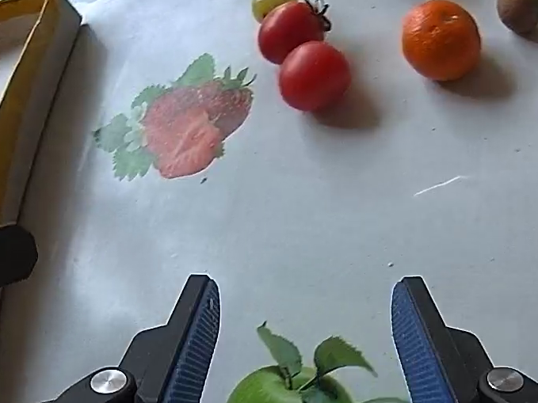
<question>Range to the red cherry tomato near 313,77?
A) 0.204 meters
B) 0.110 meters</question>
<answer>A</answer>
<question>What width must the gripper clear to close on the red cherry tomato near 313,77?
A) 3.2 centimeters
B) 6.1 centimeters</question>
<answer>A</answer>
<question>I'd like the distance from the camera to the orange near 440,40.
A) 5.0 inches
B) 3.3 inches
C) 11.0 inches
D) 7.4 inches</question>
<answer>D</answer>
